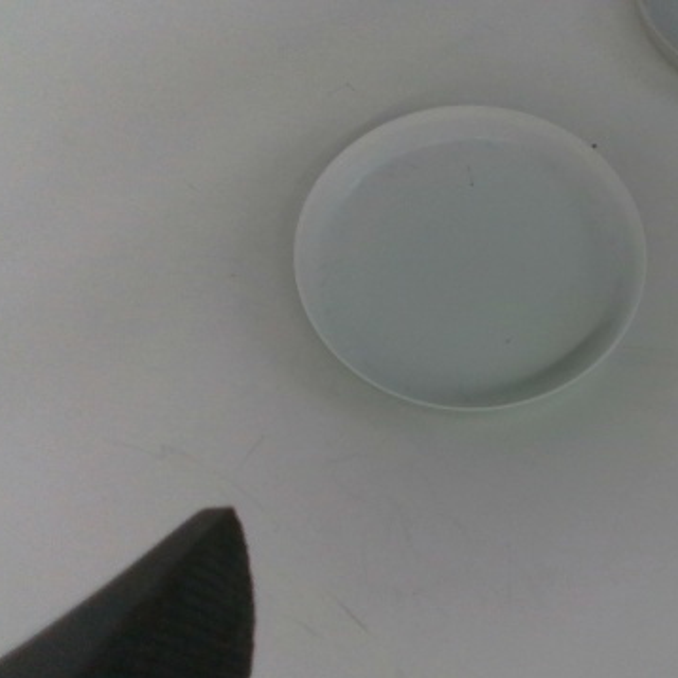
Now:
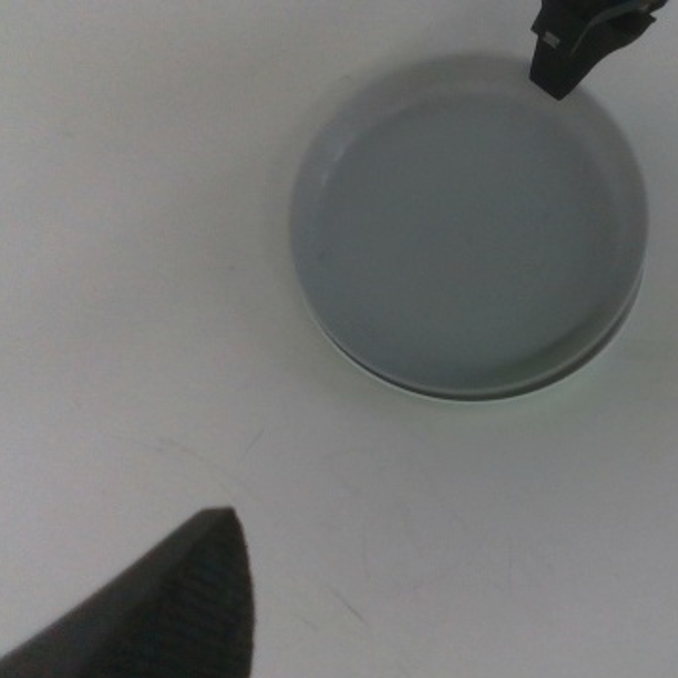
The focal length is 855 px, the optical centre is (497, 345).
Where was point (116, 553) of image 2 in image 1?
[117, 560]
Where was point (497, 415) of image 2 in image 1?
[496, 421]
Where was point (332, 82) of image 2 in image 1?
[331, 90]
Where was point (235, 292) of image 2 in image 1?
[236, 299]
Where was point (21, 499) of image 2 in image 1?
[22, 505]
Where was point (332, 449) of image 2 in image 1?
[332, 455]
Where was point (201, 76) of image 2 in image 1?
[201, 85]
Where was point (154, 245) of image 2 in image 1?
[154, 252]
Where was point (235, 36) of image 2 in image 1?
[235, 45]
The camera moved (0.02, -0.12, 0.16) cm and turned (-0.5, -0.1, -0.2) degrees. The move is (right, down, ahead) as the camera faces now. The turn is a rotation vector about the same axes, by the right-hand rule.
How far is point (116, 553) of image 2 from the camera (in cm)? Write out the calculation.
In image 1: (117, 560)
Lens distortion: small
Corrected for the turn = (117, 560) rotated by (0.5, 0.1, 0.2) degrees = (119, 551)
Parallax in x = 119 - 116 = 3 px, too small to triangulate
Depth ≈ 39.6 cm
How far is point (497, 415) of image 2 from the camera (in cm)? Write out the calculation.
In image 1: (496, 421)
Lens distortion: small
Corrected for the turn = (496, 421) rotated by (0.5, 0.1, 0.2) degrees = (497, 413)
Parallax in y = 413 - 415 = -2 px, too small to triangulate
Depth ≈ 43.3 cm
